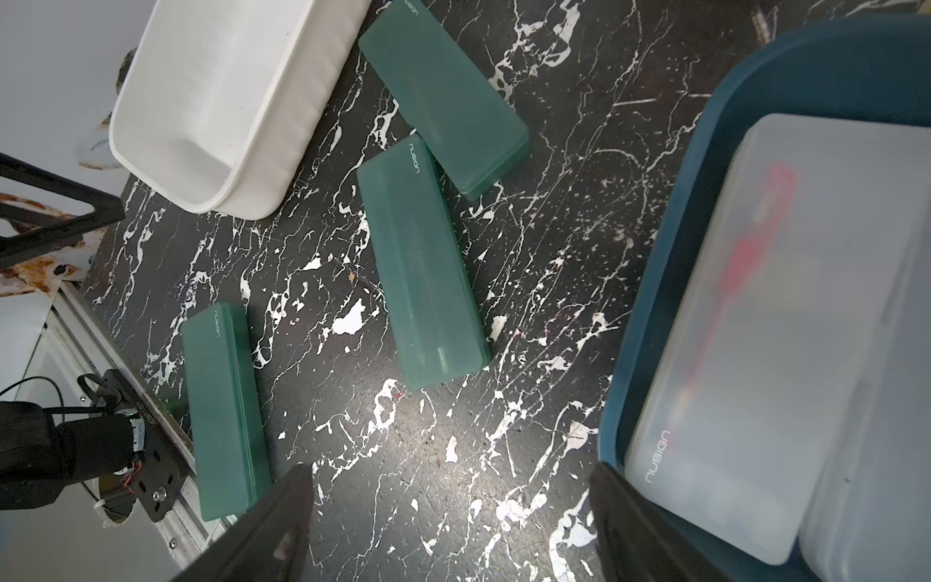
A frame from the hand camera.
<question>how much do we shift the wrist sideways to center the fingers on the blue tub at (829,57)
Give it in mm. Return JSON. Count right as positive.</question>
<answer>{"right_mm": 174}</answer>
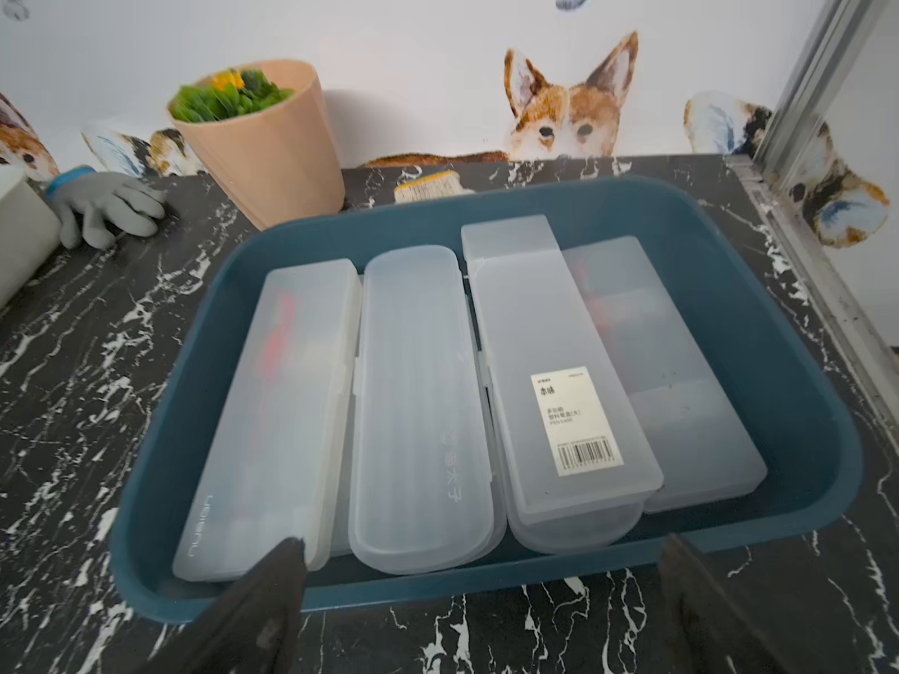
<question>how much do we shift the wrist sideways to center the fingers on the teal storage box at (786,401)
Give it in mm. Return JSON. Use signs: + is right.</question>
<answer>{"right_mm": 159}</answer>
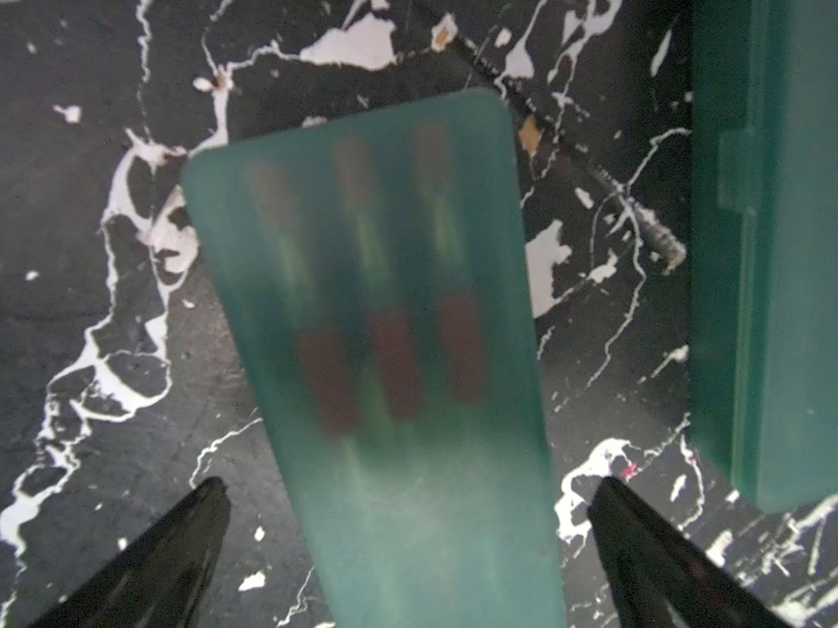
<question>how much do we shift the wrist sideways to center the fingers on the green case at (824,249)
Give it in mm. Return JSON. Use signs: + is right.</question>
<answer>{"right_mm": 99}</answer>
